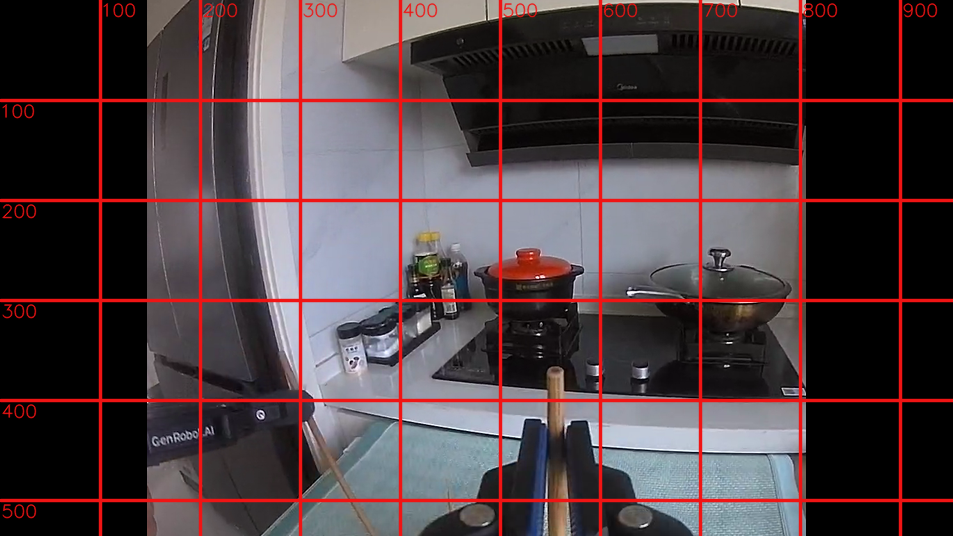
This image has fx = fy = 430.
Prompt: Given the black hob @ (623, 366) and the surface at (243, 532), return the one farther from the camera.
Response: The surface at (243, 532)

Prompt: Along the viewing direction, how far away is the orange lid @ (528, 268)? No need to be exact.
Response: 943 millimetres

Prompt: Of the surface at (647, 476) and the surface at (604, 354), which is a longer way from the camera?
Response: The surface at (604, 354)

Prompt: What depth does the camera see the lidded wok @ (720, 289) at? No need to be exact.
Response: 738 millimetres

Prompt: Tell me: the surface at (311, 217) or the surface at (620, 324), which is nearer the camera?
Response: The surface at (311, 217)

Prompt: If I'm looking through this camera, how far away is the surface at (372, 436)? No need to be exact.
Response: 772 millimetres

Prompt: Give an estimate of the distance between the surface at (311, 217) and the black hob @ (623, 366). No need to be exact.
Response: 744 millimetres

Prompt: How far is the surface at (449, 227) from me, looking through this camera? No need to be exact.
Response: 1337 millimetres

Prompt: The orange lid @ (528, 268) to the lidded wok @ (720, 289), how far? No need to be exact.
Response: 415 millimetres

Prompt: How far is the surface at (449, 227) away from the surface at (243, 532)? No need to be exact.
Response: 1510 millimetres

